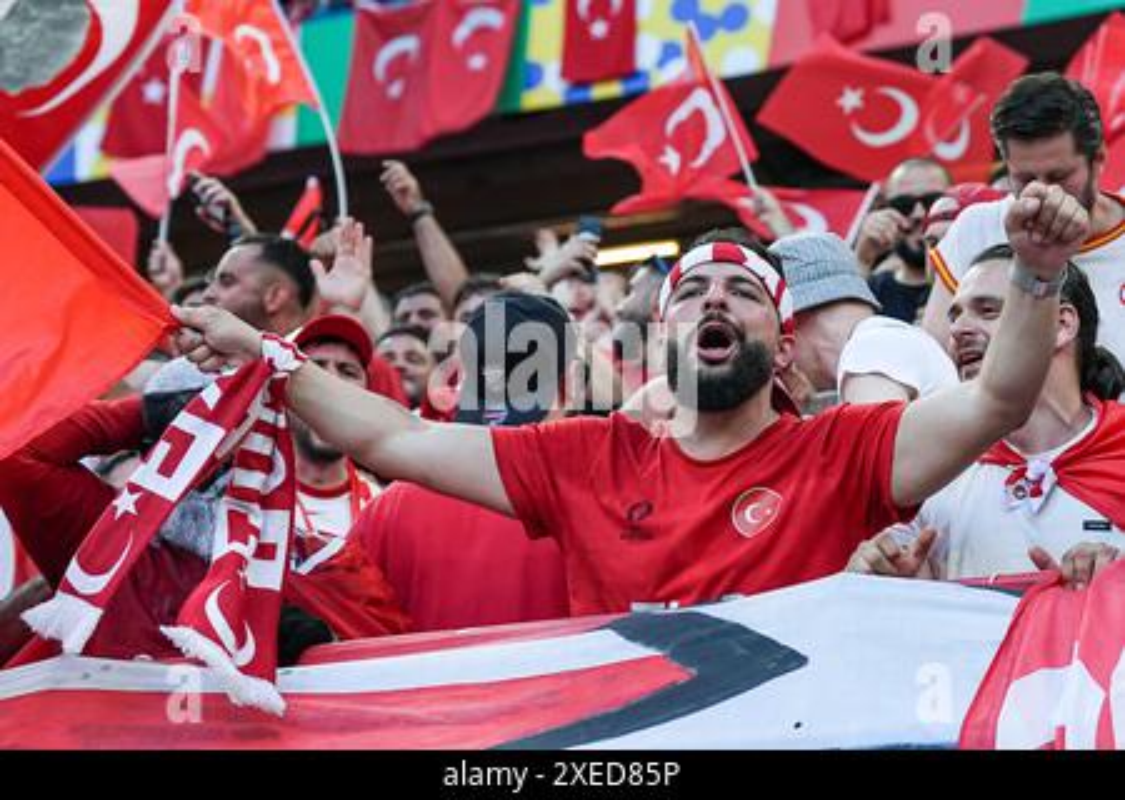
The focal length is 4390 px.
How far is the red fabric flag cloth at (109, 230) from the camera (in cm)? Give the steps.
Edge pixels: (74, 206), (134, 266)
Real span: about 38.3 cm
Apparent span = sqrt((134 - 74)^2 + (266 - 206)^2) = 85 px
Distance = focal length * real span / apparent span = 4390 * 38.3 / 85 = 1978.1 cm
